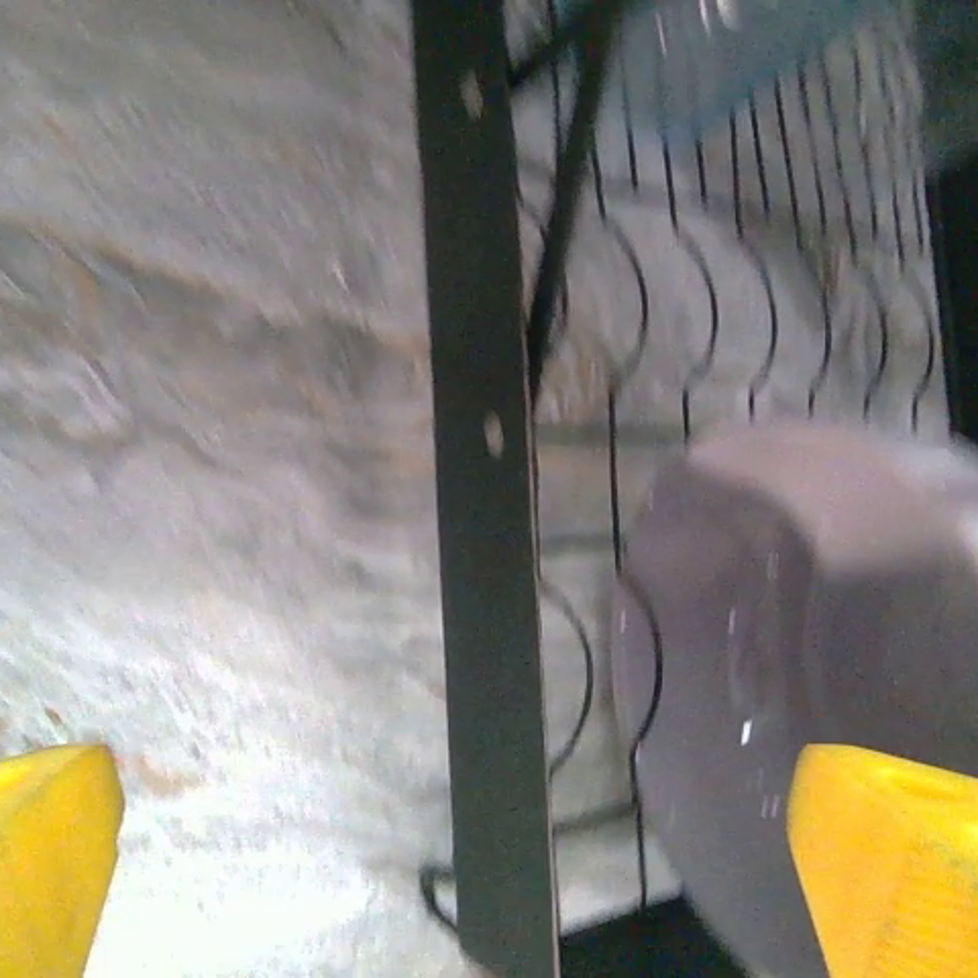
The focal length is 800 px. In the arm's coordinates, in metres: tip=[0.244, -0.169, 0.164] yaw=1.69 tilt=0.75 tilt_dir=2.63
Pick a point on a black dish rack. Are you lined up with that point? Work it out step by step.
Black dish rack: pixel (926, 274)
Spot straight below the gripper: (197, 677)
Error right in the picture ≈ 0.364 m
Error up in the picture ≈ 0.189 m
Picture right, in the arm's axes = (cos(yaw), sin(yaw)) = (cos(1.69), sin(1.69)) = (-0.119, 0.993)
Picture up, in the arm's axes = (-sin(yaw), cos(yaw)) = (-0.993, -0.119)
Move = error right * picture right + error up * picture up = 0.364 * (-0.119, 0.993) + 0.189 * (-0.993, -0.119) = (-0.231, 0.339) m
Goal = tip + move = (0.244, -0.169) + (-0.231, 0.339) = (0.013, 0.170) m
Distance to move = sqrt((-0.231)^2 + 0.339^2) = 0.410 m
Lined up (within 0.02 m)? 0.410 >= 0.02, so no
